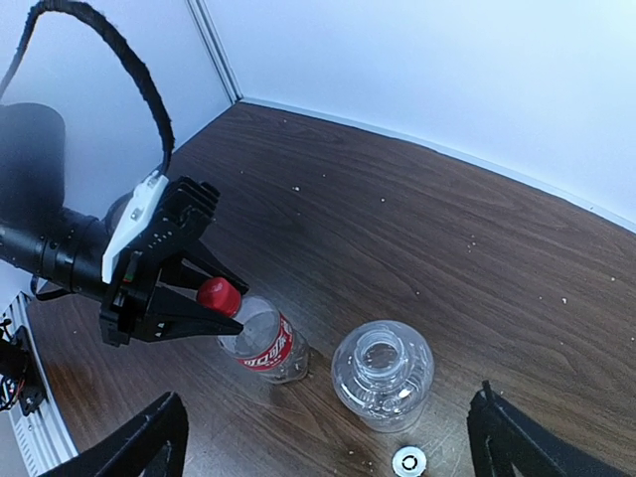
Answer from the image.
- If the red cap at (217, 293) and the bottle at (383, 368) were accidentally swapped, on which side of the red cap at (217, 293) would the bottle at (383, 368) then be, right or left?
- Left
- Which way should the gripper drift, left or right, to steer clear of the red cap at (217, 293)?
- Right
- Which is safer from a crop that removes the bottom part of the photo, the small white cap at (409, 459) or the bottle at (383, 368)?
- The bottle
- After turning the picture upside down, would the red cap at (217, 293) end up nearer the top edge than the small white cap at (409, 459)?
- No
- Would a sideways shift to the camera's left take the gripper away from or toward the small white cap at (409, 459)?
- Away from
